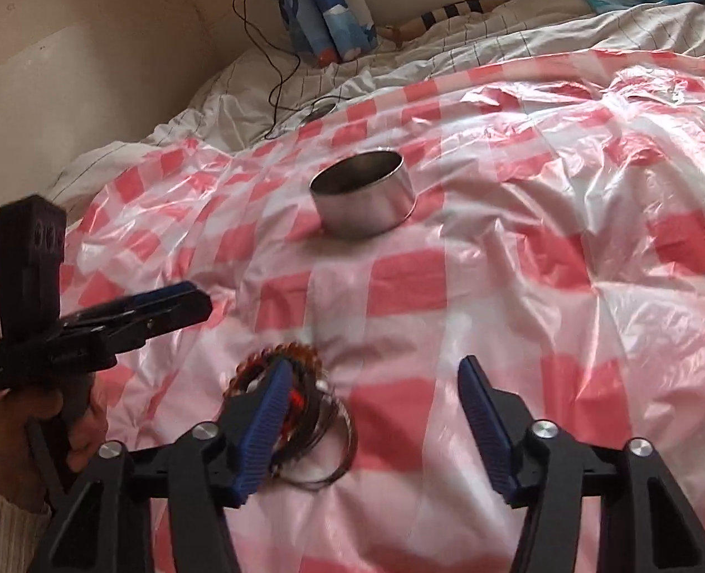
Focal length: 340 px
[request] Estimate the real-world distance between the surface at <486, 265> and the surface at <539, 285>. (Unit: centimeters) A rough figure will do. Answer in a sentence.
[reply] As the crow flies, the surface at <486, 265> to the surface at <539, 285> is 4 centimeters.
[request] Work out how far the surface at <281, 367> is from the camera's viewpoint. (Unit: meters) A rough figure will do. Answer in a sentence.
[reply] The z-distance from the camera to the surface at <281, 367> is 0.12 meters.
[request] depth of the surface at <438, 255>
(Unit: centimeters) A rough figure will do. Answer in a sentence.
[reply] Relative to the camera, the surface at <438, 255> sits at a depth of 25 centimeters.
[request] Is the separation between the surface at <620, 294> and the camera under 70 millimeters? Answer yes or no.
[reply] no
